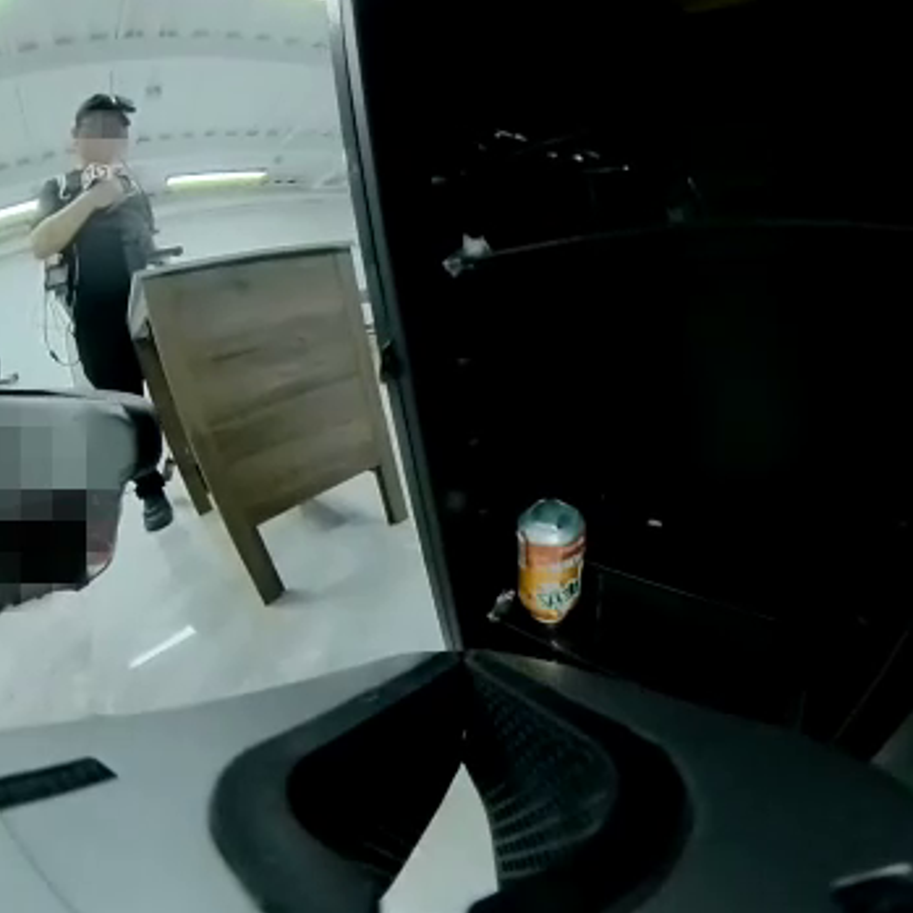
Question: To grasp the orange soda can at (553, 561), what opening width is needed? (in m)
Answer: Around 0.065 metres across.

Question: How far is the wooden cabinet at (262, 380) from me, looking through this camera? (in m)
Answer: Looks like 0.815 metres.

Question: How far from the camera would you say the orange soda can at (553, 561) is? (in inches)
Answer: That's 14.5 inches.

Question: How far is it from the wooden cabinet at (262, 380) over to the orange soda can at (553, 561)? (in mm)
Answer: Estimated: 755 millimetres.

